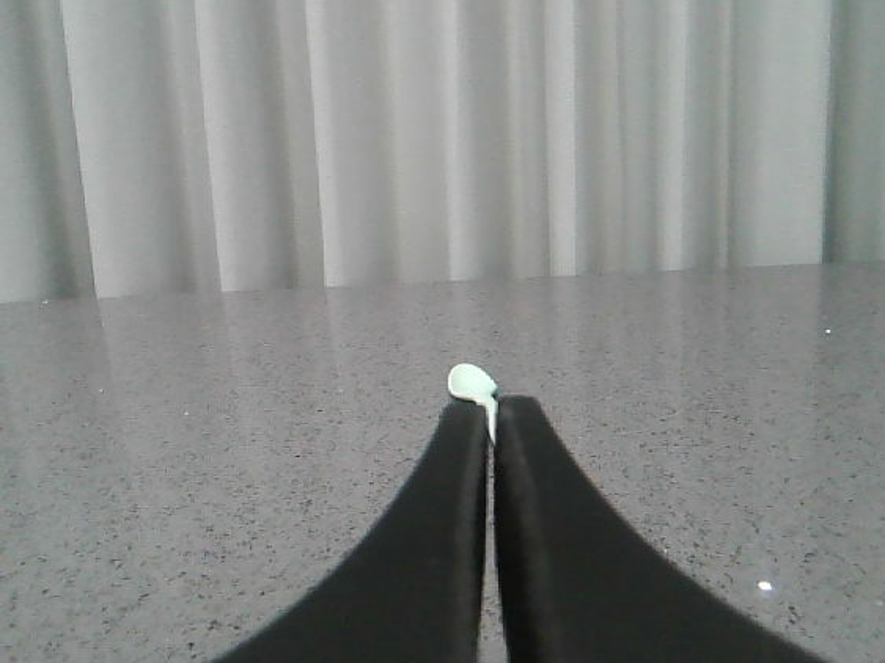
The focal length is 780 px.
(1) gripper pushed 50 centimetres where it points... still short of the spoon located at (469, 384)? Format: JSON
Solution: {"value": false}
